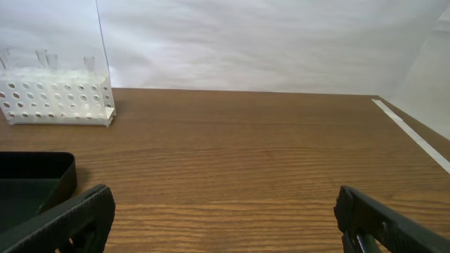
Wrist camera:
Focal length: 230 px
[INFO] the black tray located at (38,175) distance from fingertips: 13.2 inches
